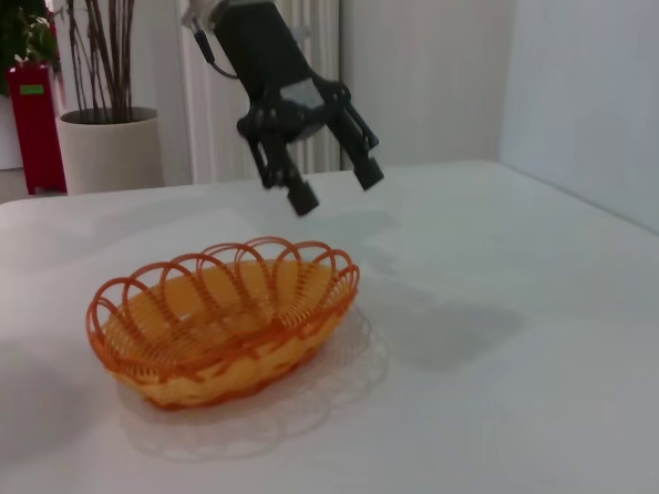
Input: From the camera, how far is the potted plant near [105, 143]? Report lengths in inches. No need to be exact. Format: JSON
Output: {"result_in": 78}
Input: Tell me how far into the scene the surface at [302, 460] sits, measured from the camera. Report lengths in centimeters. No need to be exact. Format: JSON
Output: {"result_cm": 33}
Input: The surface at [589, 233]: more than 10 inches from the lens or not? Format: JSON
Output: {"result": true}
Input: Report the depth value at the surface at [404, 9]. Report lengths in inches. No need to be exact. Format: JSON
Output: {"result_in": 48}
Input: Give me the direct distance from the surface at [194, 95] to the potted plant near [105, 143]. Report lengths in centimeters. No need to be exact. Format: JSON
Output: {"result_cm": 59}
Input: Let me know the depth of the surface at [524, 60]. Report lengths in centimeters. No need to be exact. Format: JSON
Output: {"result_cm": 80}
